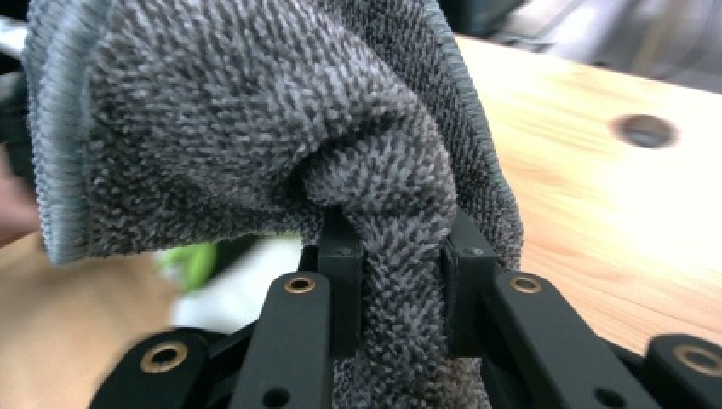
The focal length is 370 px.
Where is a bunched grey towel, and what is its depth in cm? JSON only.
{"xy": [257, 128], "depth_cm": 7.5}
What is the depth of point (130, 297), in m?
0.305
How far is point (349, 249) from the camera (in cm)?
7.8
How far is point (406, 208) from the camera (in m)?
0.081
